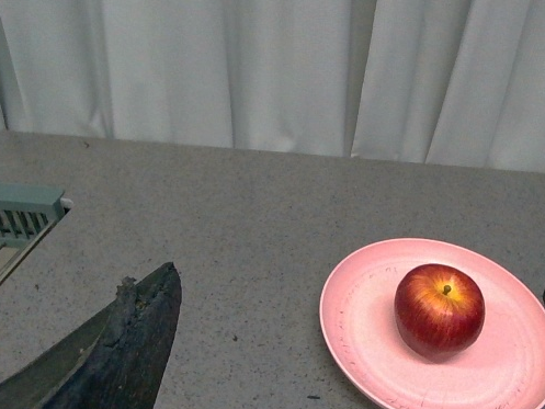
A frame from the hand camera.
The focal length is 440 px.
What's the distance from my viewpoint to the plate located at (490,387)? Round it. Approximately 38 cm.
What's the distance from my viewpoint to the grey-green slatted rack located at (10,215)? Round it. Approximately 58 cm.
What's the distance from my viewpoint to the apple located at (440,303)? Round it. Approximately 37 cm.
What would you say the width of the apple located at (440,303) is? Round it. It measures about 8 cm.
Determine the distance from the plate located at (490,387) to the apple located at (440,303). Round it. Approximately 9 cm.
